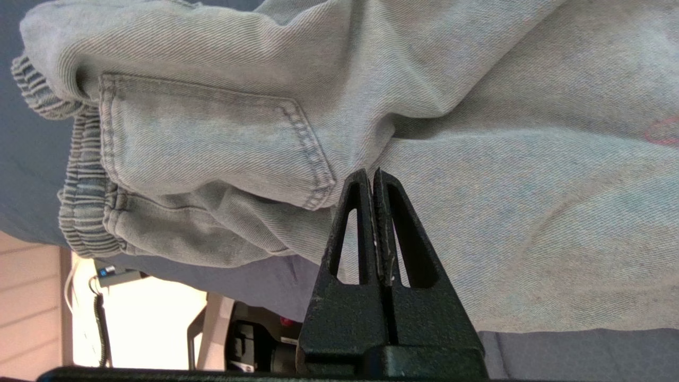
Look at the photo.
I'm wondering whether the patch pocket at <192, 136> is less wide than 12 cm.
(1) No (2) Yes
2
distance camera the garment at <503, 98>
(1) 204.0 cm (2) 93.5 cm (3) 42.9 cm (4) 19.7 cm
4
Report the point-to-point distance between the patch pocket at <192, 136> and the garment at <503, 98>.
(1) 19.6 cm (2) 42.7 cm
1
